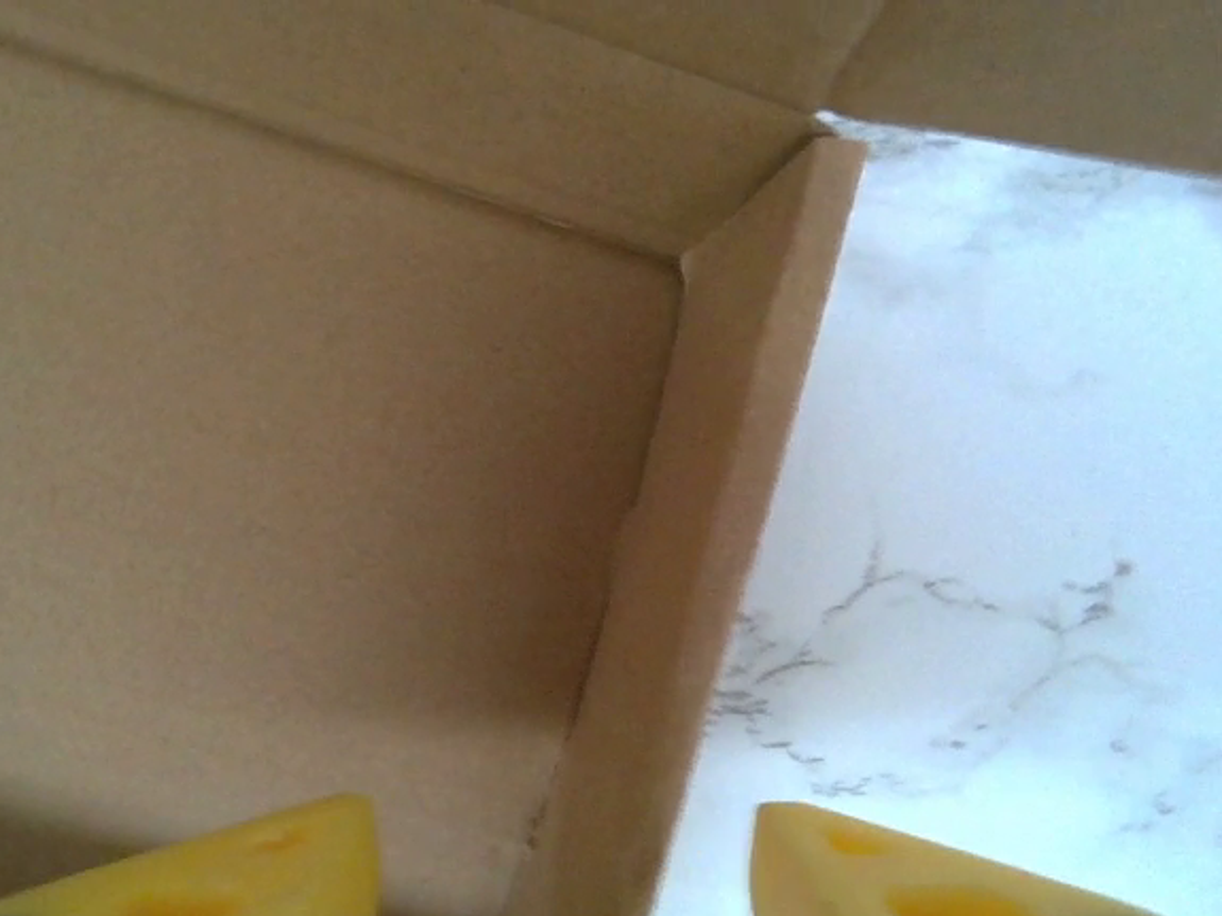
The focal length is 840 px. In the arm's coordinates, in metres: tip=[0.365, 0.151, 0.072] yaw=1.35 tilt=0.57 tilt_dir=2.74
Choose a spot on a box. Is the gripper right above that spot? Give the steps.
Box: pixel (351, 345)
Going straight down, the gripper lands at: (530, 760)
Error right in the image: about -0.033 m
Error up in the image: about 0.074 m
Image right, in the arm's axes = (cos(yaw), sin(yaw)) = (cos(1.35), sin(1.35)) = (0.219, 0.976)
Image up, in the arm's axes = (-sin(yaw), cos(yaw)) = (-0.976, 0.219)
Move = error right * image right + error up * image up = -0.033 * (0.219, 0.976) + 0.074 * (-0.976, 0.219) = (-0.079, -0.016) m
Goal = tip + move = (0.365, 0.151) + (-0.079, -0.016) = (0.286, 0.135) m
Length of the move = sqrt((-0.079)^2 + (-0.016)^2) = 0.081 m
Lined up (within 0.02 m)? 0.081 >= 0.02, so no
